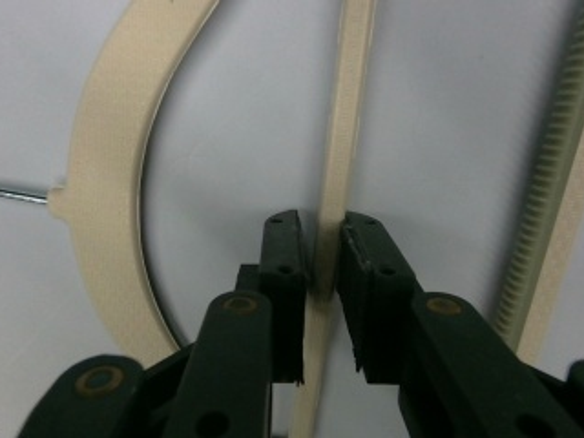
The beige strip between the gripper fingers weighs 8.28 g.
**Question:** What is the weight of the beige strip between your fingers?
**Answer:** 8.28 g

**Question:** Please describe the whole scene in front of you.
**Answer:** My dark gripper fingers are closed around a thin beige strip on a pale grey surface. To the left is a curved beige piece with a metal rod sticking out of it, and to the right is a long bar with a row of ridges along it.

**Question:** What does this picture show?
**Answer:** It shows two black gripper fingers holding a narrow beige strip, with a curved beige piece on one side and a ridged bar on the other.

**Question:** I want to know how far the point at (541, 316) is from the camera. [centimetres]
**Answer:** 10.7

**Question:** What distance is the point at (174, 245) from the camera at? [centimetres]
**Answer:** 10.8

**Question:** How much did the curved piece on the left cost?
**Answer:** I can't tell its price from the photo.

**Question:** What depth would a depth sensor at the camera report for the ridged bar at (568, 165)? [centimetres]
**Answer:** 9.6

